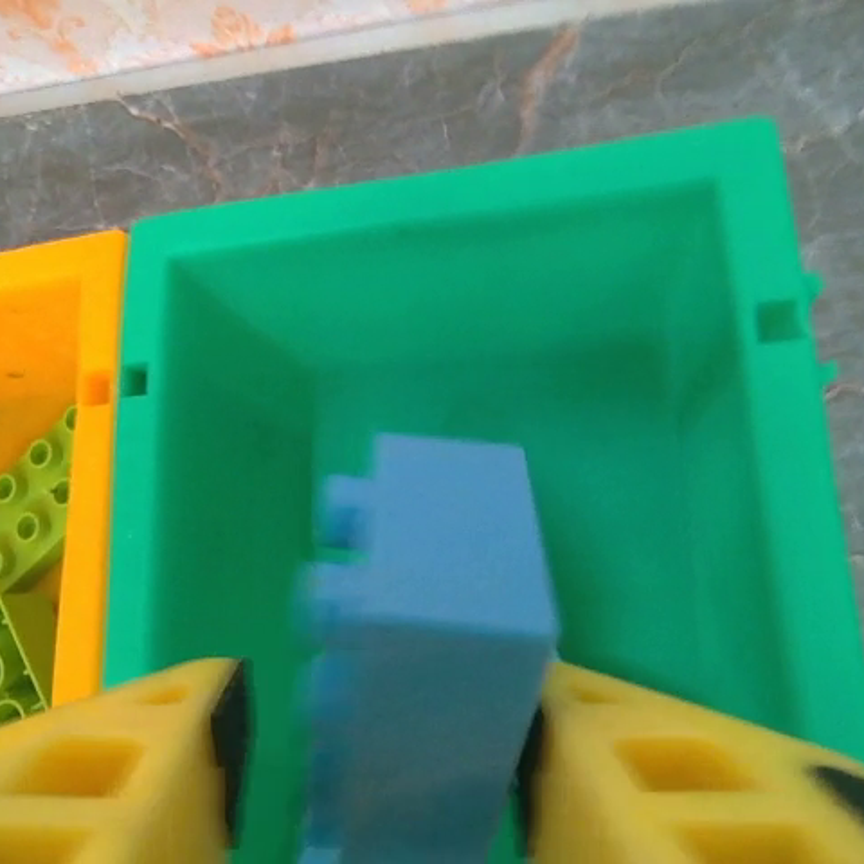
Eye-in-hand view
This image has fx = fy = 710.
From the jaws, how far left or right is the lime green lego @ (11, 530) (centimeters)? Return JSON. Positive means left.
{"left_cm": 11.4}
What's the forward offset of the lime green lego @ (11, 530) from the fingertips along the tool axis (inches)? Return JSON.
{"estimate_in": 4.5}
